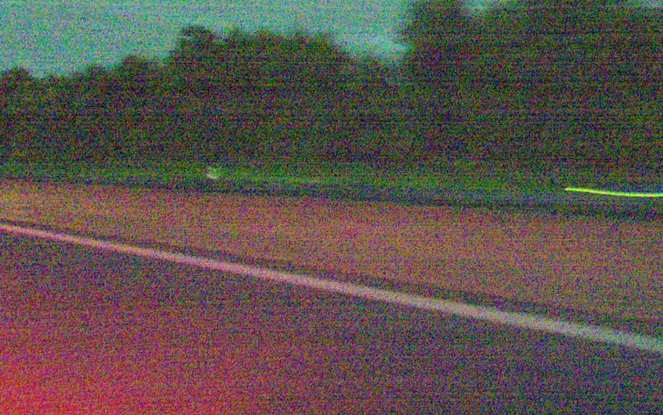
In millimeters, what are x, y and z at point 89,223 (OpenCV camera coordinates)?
(-4161, 230, 13503)

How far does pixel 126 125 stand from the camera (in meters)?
66.2

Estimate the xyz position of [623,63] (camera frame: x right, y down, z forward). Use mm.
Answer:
(13440, -6388, 31290)

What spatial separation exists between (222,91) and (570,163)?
27.6 m

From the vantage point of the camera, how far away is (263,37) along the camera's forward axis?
2033 inches

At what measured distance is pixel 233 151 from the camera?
2102 inches

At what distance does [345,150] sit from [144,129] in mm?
25014

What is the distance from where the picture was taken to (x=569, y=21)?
31921 mm

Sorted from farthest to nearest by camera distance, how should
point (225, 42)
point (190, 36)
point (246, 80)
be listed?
point (190, 36) → point (225, 42) → point (246, 80)

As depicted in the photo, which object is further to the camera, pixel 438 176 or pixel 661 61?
pixel 438 176

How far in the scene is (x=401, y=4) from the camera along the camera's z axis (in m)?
38.4

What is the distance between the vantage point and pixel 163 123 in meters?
61.2

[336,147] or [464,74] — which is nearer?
[464,74]

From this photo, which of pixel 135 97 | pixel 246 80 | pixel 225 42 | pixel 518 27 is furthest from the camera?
pixel 135 97

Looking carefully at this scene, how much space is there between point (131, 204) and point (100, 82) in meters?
57.5

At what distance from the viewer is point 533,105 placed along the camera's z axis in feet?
112

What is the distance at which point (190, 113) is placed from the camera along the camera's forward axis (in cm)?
5750

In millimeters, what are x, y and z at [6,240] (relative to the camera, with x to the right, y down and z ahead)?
(-5248, 477, 12913)

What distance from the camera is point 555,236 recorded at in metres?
6.34

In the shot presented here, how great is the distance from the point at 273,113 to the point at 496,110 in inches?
814

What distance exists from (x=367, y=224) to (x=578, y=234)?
269cm

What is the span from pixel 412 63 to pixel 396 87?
1735 millimetres

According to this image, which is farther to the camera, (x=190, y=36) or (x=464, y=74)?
(x=190, y=36)
